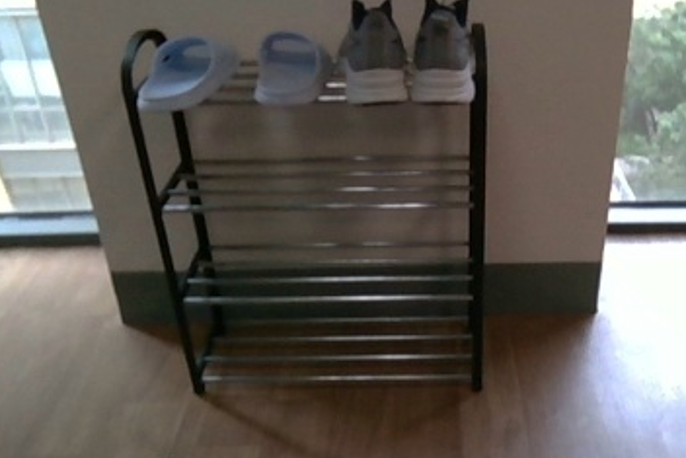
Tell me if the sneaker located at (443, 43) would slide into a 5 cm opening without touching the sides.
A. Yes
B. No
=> B
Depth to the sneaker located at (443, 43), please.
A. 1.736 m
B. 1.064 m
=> B
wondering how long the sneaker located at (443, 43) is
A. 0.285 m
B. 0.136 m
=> B
